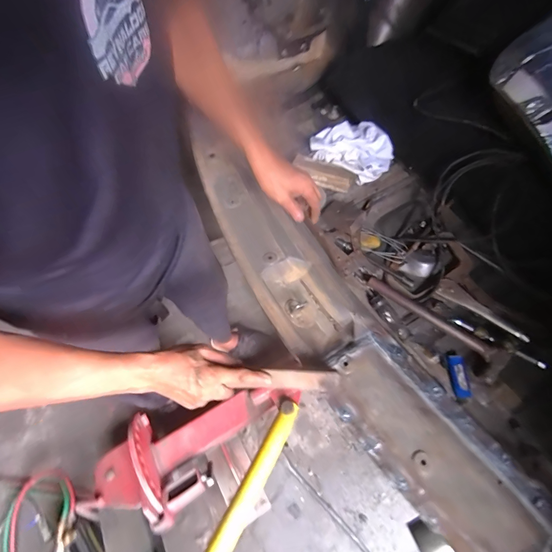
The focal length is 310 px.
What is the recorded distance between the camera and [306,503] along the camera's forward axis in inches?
40.61

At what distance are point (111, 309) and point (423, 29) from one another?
0.986 metres

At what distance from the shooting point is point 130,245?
389mm

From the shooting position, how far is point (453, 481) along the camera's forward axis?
45.1 centimetres

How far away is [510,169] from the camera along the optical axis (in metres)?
0.579

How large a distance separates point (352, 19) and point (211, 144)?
1.882 feet

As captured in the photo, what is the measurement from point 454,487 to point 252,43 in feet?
3.681

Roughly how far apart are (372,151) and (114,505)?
1.141m

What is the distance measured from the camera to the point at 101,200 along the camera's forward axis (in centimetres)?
29.0

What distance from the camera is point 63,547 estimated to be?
875 millimetres

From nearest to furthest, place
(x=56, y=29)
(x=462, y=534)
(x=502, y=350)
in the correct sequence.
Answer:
(x=56, y=29) < (x=462, y=534) < (x=502, y=350)

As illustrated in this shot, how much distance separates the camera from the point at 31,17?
18.1 cm

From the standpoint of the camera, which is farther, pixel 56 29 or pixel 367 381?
pixel 367 381

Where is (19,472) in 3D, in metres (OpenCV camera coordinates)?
(-0.902, 0.693, 1.091)

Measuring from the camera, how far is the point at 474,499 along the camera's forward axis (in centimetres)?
44.0

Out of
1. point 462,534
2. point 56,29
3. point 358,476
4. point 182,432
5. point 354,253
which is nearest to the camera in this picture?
point 56,29

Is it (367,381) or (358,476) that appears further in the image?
(358,476)

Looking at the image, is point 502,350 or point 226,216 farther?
point 226,216

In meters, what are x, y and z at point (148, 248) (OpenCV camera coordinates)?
(-0.181, -0.038, 0.437)

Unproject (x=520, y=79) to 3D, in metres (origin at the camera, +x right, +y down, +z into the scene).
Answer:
(0.442, -0.356, 0.560)

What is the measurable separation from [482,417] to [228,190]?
2.152 ft

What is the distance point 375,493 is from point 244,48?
1447mm

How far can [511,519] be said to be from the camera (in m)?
0.426
